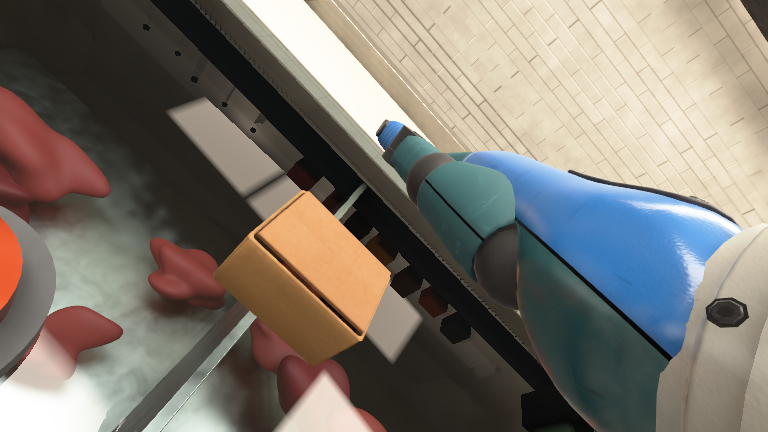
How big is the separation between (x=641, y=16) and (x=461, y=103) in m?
1.130

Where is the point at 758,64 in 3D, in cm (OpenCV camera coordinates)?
(215.1, -87.0, 197.3)

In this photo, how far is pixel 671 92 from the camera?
215.1 cm

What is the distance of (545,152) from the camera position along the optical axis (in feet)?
8.313

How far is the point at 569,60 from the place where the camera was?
87.71 inches

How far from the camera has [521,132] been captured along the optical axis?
2.518 meters

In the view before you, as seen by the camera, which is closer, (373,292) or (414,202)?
(414,202)

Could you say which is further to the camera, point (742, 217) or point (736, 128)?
point (742, 217)

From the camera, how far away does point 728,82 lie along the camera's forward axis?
6.721 ft

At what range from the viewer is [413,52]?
2.479m

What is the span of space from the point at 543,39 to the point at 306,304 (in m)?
2.514

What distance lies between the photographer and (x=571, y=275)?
6.2 cm

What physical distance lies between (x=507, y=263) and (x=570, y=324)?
0.022m

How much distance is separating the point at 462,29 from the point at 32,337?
8.550ft

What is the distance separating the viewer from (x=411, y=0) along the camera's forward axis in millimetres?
2330

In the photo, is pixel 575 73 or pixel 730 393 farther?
pixel 575 73

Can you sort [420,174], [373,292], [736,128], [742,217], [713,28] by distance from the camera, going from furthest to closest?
[742,217]
[736,128]
[713,28]
[373,292]
[420,174]

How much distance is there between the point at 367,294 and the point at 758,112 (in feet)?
9.663

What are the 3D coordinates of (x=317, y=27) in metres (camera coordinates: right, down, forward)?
(-0.159, -0.452, 0.824)

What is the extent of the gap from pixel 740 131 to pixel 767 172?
1.131 ft

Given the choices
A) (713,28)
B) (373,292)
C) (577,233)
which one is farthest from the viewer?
(713,28)

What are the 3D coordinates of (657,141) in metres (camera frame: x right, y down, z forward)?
(1.827, -0.498, 2.295)

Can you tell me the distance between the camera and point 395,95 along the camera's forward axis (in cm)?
94.4
